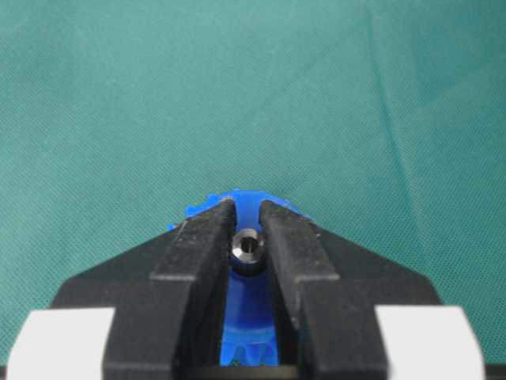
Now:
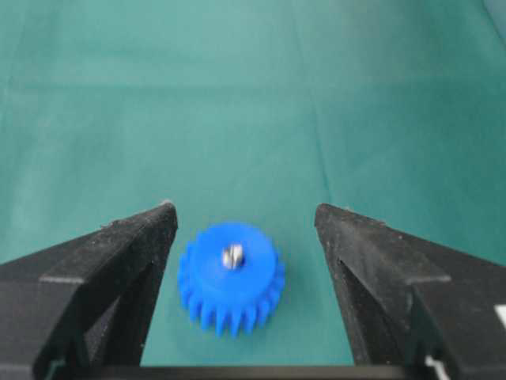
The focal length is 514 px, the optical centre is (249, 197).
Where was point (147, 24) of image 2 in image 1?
out of view
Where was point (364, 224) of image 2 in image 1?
on the gripper
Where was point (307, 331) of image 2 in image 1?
hidden
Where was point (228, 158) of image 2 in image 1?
[238, 70]
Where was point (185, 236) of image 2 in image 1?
[168, 197]
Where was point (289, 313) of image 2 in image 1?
hidden
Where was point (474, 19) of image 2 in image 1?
out of view
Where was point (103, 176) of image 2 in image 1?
[37, 99]
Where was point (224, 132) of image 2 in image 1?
[231, 28]
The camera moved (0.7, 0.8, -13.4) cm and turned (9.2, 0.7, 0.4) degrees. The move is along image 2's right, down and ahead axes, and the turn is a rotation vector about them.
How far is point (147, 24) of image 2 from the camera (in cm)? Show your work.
Match in image 1: out of view, so can't triangulate
Depth: about 44.8 cm
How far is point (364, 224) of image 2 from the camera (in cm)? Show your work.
Match in image 1: it moves with the camera, so can't triangulate
Depth: about 12.4 cm
